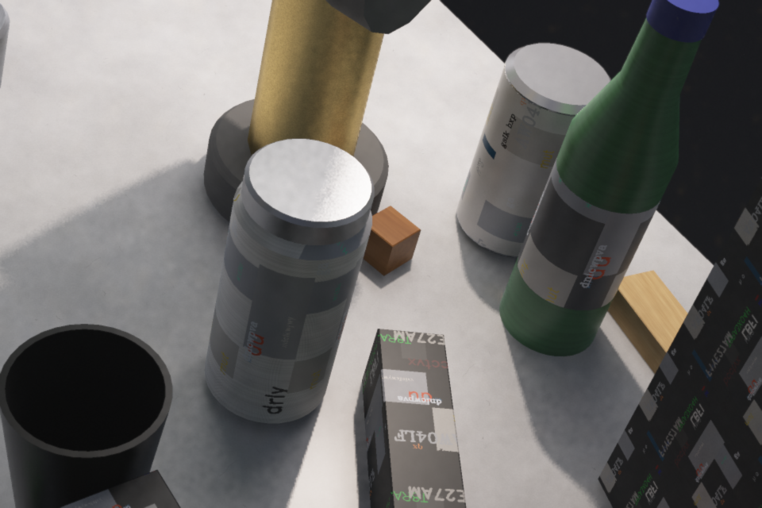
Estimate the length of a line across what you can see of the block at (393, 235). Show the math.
Real span ≈ 3.5 cm
Edges: (370, 265), (406, 219)
Apparent span = √((406 − 370)² + (265 − 219)²) = 58 px
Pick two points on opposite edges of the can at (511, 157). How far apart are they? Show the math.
Real span ≈ 13.1 cm
Edges: (470, 237), (570, 47)
Apparent span = √((570 − 470)² + (237 − 47)²) = 215 px
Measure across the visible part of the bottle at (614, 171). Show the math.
Real span ≈ 5.8 cm
Edges: (560, 149), (664, 191)
Apparent span = √((664 − 560)² + (191 − 149)²) = 112 px
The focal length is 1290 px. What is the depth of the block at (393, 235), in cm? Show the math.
Distance from the camera = focal length × real span ÷ apparent span = 1290 × 3.5 ÷ 58 = 77.8 cm
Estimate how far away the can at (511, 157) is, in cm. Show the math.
Distance from the camera = focal length × real span ÷ apparent span = 1290 × 13.1 ÷ 215 = 78.6 cm
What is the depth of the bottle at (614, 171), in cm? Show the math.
Distance from the camera = focal length × real span ÷ apparent span = 1290 × 5.8 ÷ 112 = 66.8 cm
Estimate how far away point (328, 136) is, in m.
0.743
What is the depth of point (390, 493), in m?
0.608
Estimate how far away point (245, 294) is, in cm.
61.3
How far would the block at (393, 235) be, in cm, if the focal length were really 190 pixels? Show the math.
Distance from the camera = focal length × real span ÷ apparent span = 190 × 3.5 ÷ 58 = 11.5 cm
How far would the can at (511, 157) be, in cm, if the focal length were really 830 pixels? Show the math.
Distance from the camera = focal length × real span ÷ apparent span = 830 × 13.1 ÷ 215 = 50.6 cm
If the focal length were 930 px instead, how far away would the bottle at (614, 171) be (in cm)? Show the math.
Distance from the camera = focal length × real span ÷ apparent span = 930 × 5.8 ÷ 112 = 48.2 cm
